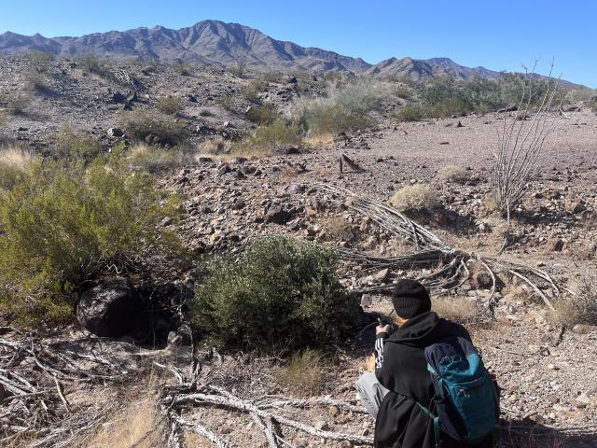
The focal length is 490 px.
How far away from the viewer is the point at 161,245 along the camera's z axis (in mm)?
6055

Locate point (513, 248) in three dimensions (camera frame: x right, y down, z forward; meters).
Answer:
(2.81, 0.32, 6.45)

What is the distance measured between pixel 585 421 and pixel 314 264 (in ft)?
8.50

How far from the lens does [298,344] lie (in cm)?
459

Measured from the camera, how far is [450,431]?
2584 mm

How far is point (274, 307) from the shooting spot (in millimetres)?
4691

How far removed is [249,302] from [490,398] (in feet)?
8.02

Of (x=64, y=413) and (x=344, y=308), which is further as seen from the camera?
(x=344, y=308)

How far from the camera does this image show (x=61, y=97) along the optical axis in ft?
69.8

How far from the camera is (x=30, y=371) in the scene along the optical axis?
4.35 meters

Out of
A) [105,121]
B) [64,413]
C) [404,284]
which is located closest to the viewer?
[404,284]

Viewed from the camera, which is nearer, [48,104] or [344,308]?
[344,308]

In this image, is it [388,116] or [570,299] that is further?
[388,116]

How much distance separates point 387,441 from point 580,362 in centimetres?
202

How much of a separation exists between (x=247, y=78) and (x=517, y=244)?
27874mm

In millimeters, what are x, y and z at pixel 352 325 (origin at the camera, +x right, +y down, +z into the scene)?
(530, 1001, 4879)

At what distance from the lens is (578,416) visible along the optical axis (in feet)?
10.8

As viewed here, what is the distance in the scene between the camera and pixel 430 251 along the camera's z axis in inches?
241

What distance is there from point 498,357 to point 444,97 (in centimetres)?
2080

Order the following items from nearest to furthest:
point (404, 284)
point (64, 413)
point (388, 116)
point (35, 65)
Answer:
point (404, 284), point (64, 413), point (388, 116), point (35, 65)

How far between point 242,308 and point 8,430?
2.02m

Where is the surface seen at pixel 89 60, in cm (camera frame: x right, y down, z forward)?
(-1154, -902, 2719)

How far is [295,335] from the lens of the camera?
461 centimetres
